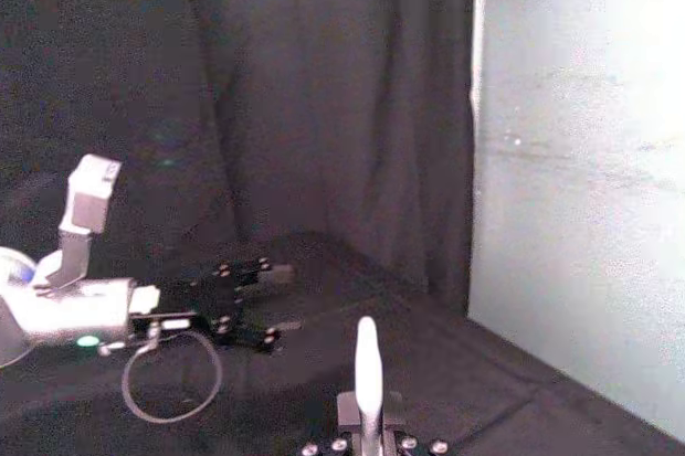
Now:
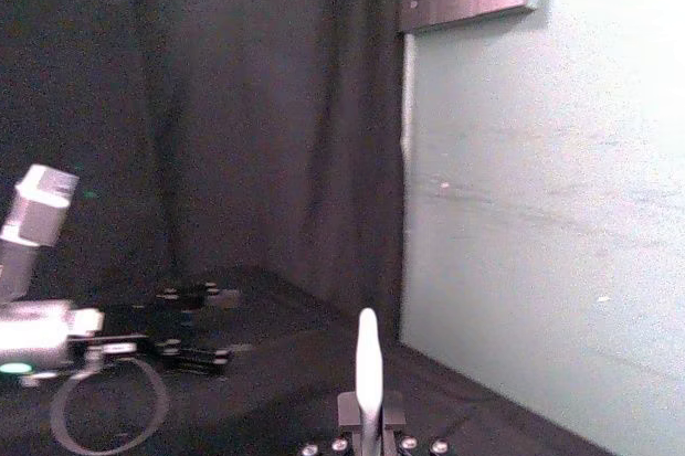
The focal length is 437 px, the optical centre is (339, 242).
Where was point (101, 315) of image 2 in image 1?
[159, 292]
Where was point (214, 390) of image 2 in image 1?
[271, 359]
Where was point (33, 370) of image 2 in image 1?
[102, 343]
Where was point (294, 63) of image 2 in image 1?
[350, 18]
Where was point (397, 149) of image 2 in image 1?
[464, 103]
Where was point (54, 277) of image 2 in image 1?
[133, 246]
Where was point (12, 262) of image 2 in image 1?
[71, 248]
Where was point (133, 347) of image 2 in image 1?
[188, 323]
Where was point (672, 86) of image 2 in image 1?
out of view
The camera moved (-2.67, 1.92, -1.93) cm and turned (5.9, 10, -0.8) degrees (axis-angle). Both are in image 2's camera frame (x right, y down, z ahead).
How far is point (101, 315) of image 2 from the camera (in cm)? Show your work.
In image 1: (159, 292)
Lens distortion: small
With the camera's turn undone = (159, 292) rotated by (-5.9, -10, 0.8) degrees = (56, 342)
Parallax in x = 56 - 101 = -45 px
Pixels from centre = 56 - 339 = -283 px
Depth = (focal length * move right - pixels from centre * move ahead) / parallax = (437 * (-2.67) - (-283) * (-1.93)) / (-45) = (-1166.79 - 546.19) / (-45) = -1712.98 / (-45) = 38.1 cm
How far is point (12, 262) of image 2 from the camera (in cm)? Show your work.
In image 1: (71, 248)
Lens distortion: small
With the camera's turn undone = (71, 248) rotated by (-5.9, -10, 0.8) degrees = (-51, 292)
Parallax in x = -51 - 12 = -63 px
Pixels from centre = -51 - 339 = -390 px
Depth = (focal length * move right - pixels from centre * move ahead) / parallax = (437 * (-2.67) - (-390) * (-1.93)) / (-63) = (-1166.79 - 752.7) / (-63) = -1919.49 / (-63) = 30.5 cm
